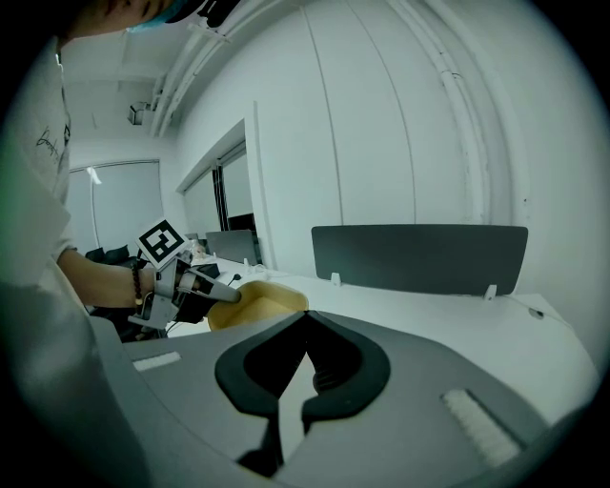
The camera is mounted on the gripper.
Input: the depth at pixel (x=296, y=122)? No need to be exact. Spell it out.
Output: Sixty-two centimetres.
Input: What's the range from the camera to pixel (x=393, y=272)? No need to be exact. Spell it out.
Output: Forty-six centimetres.
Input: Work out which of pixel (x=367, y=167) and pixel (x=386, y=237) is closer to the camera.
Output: Pixel (x=386, y=237).
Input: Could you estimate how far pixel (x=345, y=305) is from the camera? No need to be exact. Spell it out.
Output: Forty-six centimetres.
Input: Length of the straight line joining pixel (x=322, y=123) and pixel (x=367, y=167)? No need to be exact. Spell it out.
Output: Thirty centimetres.
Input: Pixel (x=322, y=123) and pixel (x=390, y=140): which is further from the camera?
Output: Pixel (x=322, y=123).
